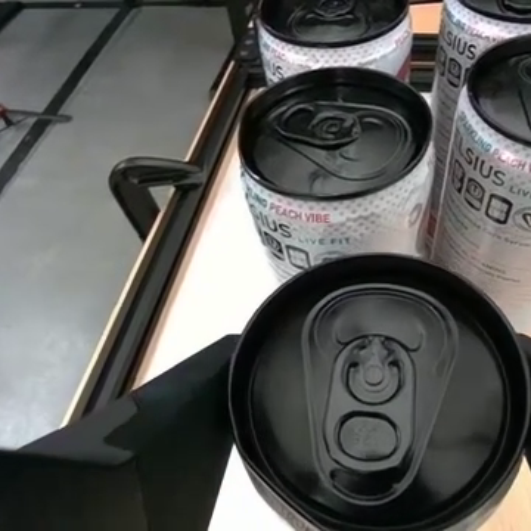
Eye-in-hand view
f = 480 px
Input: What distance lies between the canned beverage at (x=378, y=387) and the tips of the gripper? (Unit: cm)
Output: Straight-line range from the fingertips to the canned beverage at (x=378, y=387): 2.7 centimeters.
